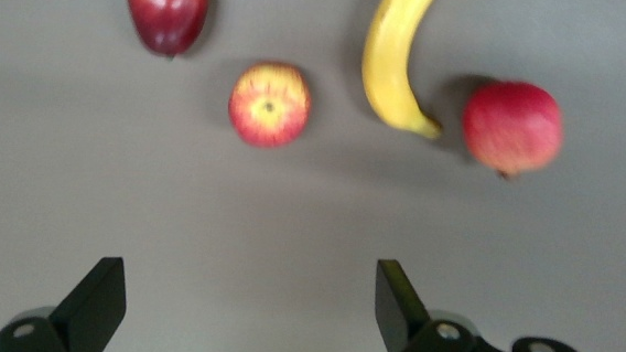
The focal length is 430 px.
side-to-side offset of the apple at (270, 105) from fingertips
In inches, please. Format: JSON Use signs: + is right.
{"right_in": 0.2}
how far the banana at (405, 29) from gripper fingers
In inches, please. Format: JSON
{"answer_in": 10.3}
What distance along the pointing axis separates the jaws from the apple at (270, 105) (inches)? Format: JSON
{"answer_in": 7.6}
